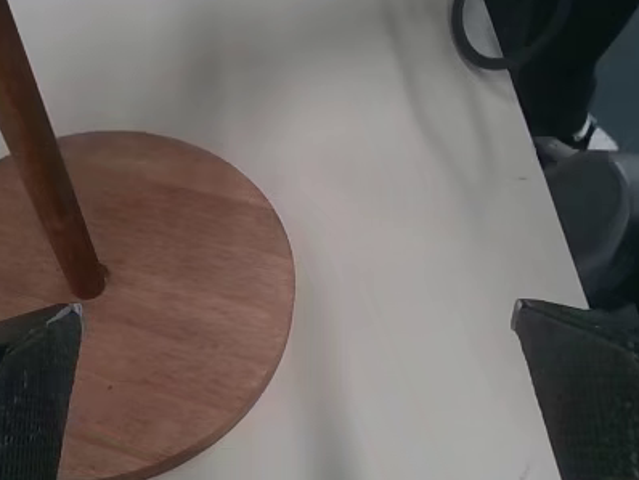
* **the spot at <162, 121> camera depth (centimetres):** 27
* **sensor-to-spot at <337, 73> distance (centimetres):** 29
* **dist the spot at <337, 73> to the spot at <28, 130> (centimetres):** 17
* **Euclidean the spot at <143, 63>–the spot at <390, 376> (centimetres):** 18
